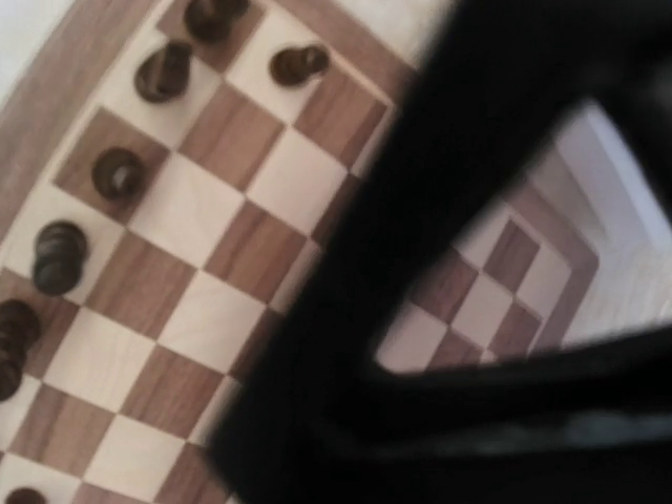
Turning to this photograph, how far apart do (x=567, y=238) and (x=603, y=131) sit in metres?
0.06

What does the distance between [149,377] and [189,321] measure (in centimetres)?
2.5

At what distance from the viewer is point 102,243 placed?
0.562ft

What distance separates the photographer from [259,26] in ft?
0.59

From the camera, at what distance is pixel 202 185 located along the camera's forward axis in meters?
0.18

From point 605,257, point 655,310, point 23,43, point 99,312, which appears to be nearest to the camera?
point 23,43

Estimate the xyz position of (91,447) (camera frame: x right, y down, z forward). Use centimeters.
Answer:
(-8.8, 7.2, 18.0)

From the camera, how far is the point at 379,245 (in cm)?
4.2

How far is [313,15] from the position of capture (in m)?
0.19

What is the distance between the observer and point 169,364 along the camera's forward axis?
0.619 feet

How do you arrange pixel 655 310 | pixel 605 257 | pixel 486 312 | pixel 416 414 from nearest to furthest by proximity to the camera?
pixel 416 414
pixel 486 312
pixel 605 257
pixel 655 310

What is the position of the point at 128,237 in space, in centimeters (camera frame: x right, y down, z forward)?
(-6.8, -0.5, 17.5)

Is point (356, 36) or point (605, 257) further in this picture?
point (605, 257)

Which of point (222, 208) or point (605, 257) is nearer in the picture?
point (222, 208)

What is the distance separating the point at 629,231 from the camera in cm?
30.9

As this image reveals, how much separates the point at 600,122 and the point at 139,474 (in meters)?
0.27

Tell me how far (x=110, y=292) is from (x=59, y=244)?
0.128ft

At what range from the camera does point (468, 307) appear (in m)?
0.25

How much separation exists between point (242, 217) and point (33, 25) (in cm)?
9.6

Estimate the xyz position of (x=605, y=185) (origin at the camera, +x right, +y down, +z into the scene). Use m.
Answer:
(0.157, -0.038, 0.286)

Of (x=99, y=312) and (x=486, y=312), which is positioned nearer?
(x=99, y=312)

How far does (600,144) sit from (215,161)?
19.7 centimetres

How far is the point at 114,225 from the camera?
0.17m
